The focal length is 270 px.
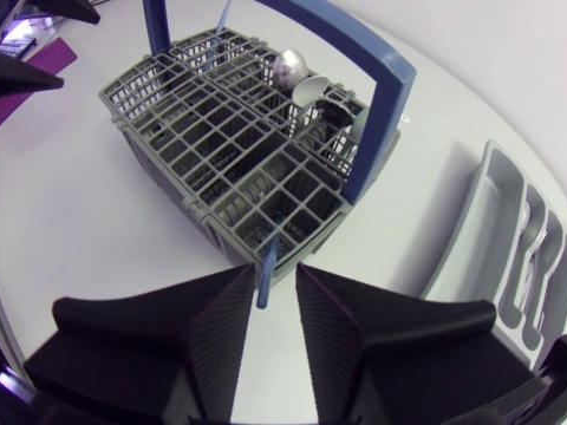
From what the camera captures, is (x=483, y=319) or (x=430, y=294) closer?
(x=483, y=319)

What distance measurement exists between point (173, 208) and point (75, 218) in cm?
13.2

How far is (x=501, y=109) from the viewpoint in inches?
16.74

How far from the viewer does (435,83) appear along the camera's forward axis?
16.74 inches

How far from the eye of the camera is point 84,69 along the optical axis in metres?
0.360

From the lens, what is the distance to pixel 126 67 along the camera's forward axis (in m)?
0.361

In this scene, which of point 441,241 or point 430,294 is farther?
point 441,241

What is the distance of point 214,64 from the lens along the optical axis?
202 millimetres

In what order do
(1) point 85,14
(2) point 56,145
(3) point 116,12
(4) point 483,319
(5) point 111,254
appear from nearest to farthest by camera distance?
(4) point 483,319 → (1) point 85,14 → (5) point 111,254 → (2) point 56,145 → (3) point 116,12

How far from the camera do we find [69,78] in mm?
348

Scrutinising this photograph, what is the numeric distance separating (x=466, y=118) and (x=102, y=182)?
0.590m

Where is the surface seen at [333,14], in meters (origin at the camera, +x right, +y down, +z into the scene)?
(0.020, -0.077, 0.083)

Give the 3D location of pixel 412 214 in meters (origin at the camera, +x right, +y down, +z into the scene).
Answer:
(0.156, 0.004, 0.298)

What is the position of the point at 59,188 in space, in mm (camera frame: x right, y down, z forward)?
(-294, -27, 262)

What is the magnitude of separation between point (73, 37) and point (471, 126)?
93.7cm

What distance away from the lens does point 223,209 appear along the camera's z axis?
151mm

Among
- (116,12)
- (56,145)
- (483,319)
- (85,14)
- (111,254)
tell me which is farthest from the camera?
(116,12)

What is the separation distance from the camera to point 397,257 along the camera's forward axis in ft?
0.898

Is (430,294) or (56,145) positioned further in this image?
(56,145)

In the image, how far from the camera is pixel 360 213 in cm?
29.1

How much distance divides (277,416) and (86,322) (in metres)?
0.235

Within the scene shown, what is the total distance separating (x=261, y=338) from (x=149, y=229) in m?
0.158

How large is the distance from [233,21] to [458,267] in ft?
1.899
